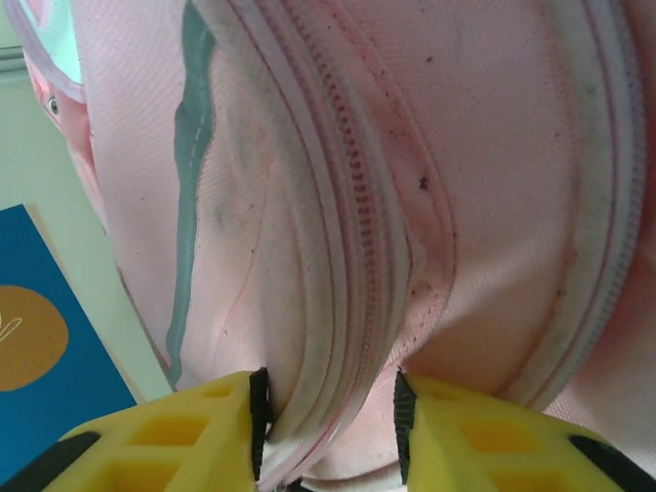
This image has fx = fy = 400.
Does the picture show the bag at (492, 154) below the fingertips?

No

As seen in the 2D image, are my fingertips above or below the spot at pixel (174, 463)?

Above

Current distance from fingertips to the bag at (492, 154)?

About 2.4in

